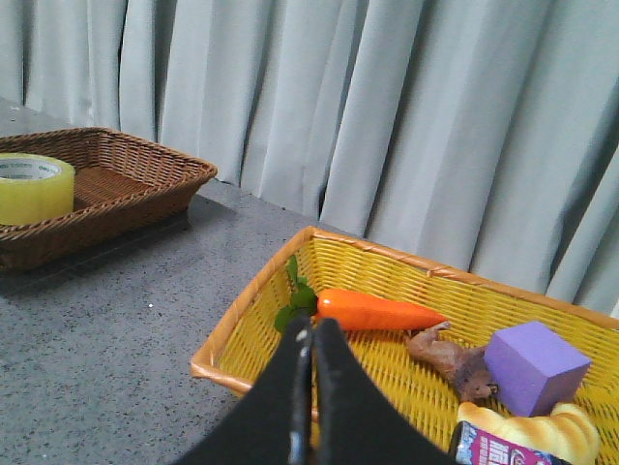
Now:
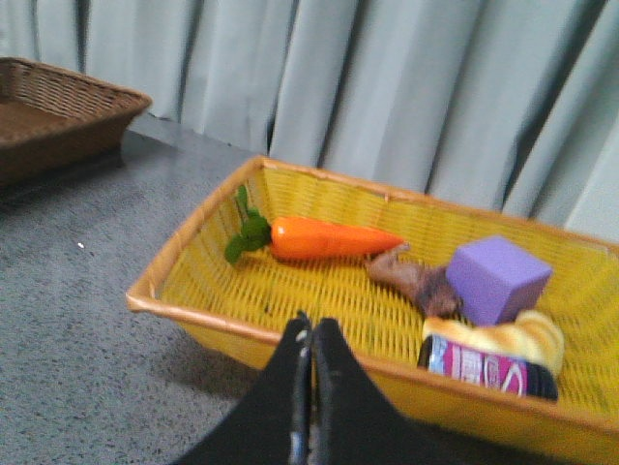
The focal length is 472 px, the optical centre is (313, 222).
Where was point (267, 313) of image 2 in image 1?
hidden
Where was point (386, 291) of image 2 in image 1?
[425, 369]
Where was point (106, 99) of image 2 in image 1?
[177, 167]
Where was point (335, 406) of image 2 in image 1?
on the gripper
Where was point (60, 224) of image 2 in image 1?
[134, 284]
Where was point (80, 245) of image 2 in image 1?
[150, 305]
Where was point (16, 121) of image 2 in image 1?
[101, 184]
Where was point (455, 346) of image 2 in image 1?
[484, 435]
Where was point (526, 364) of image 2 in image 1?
[553, 460]
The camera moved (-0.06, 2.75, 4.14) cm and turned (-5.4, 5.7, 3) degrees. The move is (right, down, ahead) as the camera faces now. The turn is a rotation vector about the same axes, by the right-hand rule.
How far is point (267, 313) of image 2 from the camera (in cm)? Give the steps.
Match in image 1: hidden, so can't triangulate
Depth by eye ~ 38.0 cm
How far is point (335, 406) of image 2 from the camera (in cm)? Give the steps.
Match in image 1: it moves with the camera, so can't triangulate
Depth by eye ~ 7.5 cm
